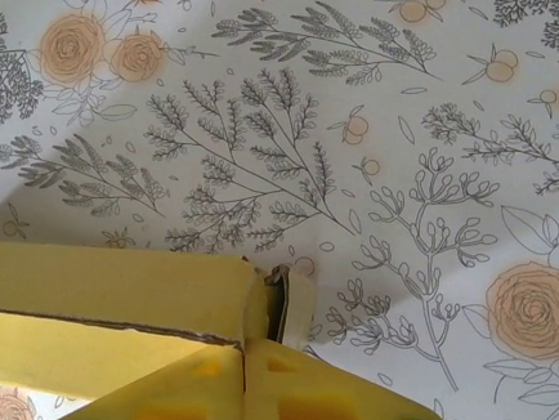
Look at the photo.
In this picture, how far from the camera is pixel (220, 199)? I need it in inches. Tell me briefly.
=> From where the picture was taken, pixel (220, 199) is about 9.6in away.
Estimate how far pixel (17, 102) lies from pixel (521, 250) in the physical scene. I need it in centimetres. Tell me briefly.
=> The 3D distance between pixel (521, 250) and pixel (17, 102) comes to 26.4cm.
